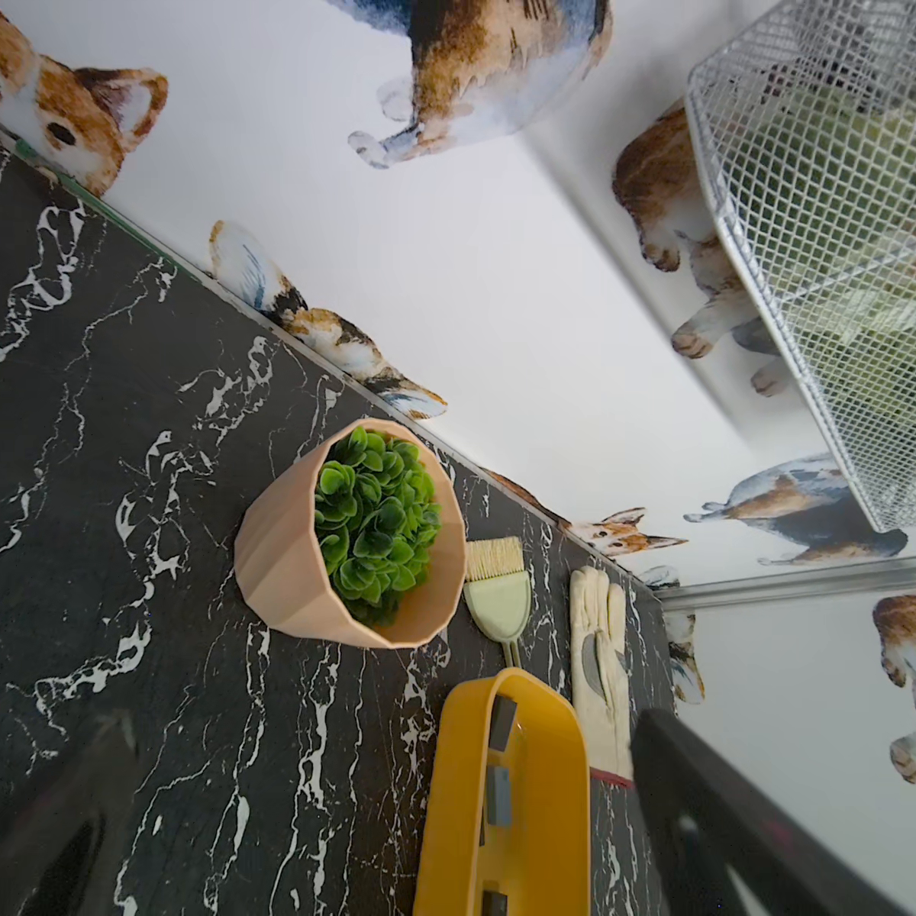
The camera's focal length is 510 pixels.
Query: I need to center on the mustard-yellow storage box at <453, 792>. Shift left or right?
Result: right
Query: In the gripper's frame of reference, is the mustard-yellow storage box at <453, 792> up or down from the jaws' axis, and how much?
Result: down: 12.6 inches
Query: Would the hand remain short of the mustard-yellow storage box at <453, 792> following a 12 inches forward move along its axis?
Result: no
